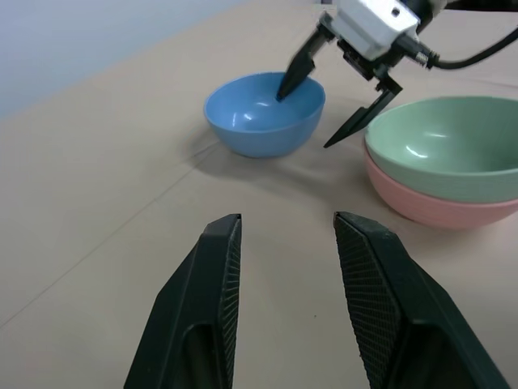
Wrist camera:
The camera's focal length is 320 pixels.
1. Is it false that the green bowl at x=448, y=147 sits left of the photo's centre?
Yes.
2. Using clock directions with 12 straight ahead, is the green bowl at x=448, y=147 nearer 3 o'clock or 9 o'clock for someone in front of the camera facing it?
9 o'clock.
